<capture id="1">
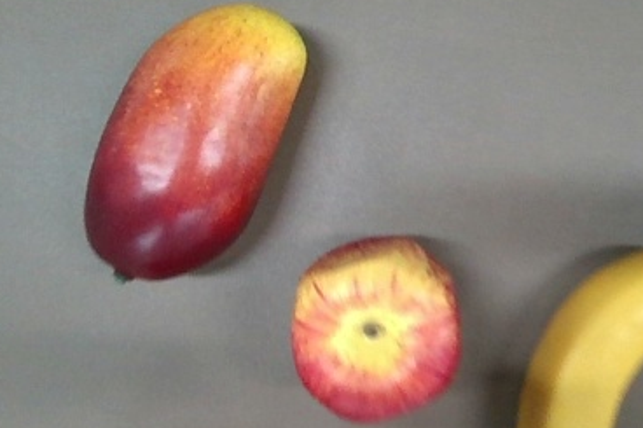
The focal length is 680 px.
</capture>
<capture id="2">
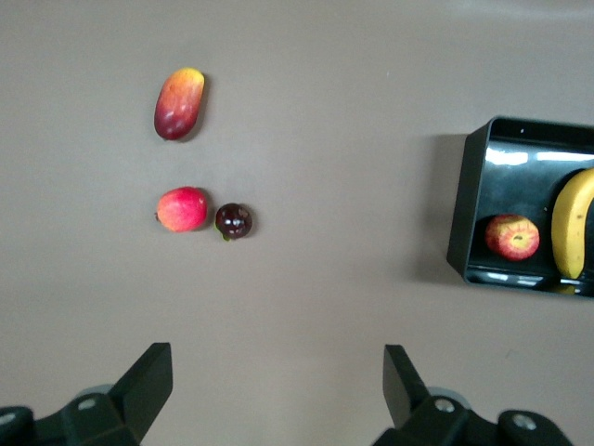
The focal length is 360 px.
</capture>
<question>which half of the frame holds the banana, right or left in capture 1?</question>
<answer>right</answer>
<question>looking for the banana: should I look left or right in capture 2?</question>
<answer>right</answer>
